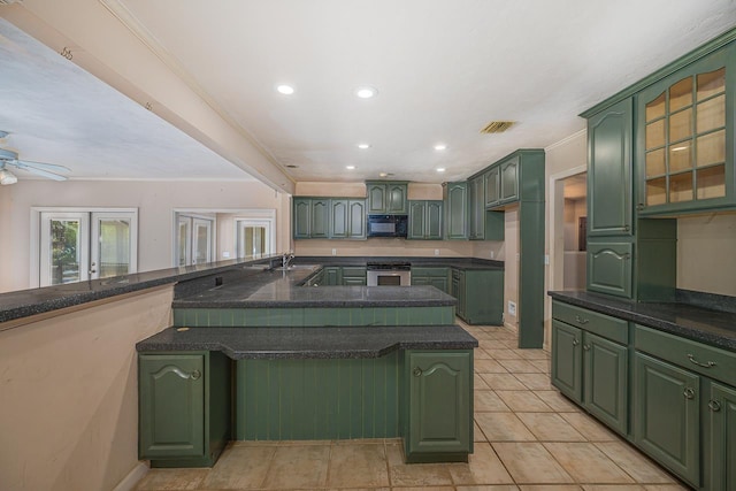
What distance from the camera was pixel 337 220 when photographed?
5.55 metres

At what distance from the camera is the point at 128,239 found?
5484 millimetres

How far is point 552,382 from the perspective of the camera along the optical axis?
8.54 feet

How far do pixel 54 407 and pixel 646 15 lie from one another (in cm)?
315

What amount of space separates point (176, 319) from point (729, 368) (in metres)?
2.91

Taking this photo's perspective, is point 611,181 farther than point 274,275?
No

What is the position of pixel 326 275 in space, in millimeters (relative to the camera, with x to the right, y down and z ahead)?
(-721, 514, 5293)

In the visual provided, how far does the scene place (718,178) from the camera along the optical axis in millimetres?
1692

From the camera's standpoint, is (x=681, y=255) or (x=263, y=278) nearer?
(x=681, y=255)

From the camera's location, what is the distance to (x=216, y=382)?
5.82ft

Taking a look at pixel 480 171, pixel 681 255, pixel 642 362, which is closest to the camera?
pixel 642 362

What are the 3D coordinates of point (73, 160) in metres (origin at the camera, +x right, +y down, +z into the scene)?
(-4.19, -1.21, 4.38)

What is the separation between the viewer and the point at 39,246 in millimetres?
5230

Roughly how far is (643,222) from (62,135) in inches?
215

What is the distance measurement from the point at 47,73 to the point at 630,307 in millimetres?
4198

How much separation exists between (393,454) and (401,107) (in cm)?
247

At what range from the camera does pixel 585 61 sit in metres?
1.86

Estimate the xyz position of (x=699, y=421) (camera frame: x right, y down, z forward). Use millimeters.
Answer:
(1592, 844, 1479)

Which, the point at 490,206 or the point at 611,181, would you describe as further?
the point at 490,206

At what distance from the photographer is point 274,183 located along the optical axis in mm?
4301

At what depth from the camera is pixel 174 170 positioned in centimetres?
497

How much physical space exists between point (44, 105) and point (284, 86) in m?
2.21

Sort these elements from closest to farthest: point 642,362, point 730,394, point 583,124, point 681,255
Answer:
point 730,394
point 642,362
point 681,255
point 583,124
